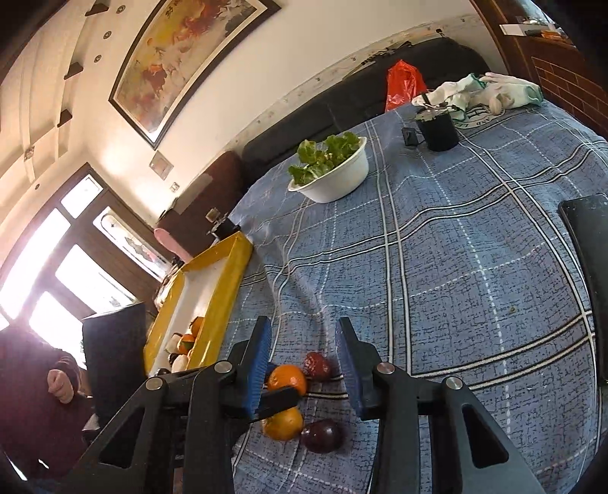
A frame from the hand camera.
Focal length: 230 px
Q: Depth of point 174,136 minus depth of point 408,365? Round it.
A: About 1.68 metres further away.
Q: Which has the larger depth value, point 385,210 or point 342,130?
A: Point 342,130 lies farther out.
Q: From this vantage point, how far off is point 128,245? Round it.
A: 2.60 metres, roughly.
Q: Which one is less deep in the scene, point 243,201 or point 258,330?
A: The closer one is point 258,330.
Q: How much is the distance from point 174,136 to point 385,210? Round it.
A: Roughly 2.36 metres in a straight line.
